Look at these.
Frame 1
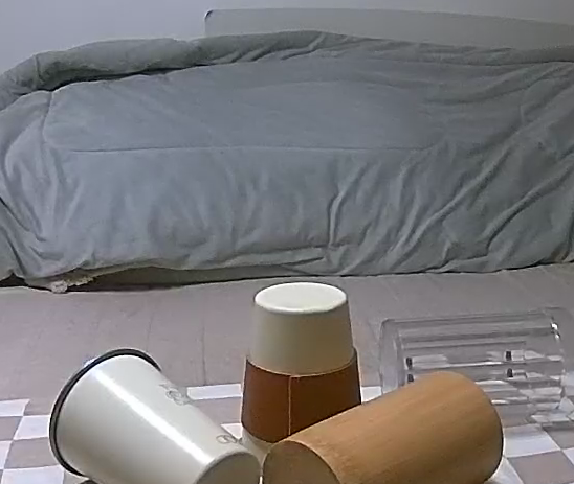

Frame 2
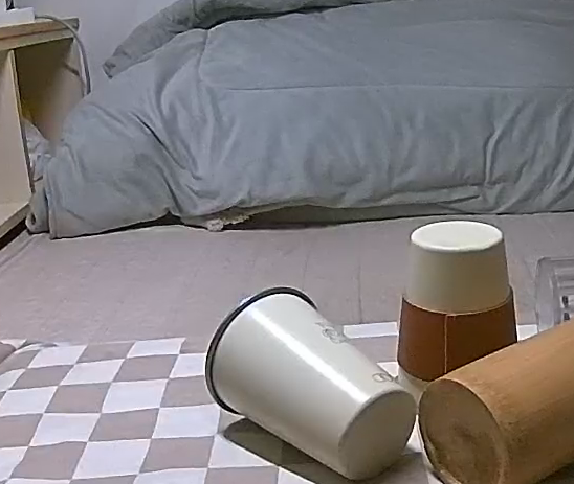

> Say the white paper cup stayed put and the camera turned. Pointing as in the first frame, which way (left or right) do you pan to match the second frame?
Left.
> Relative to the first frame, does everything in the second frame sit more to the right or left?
Right.
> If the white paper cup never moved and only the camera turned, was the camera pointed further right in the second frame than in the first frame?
No.
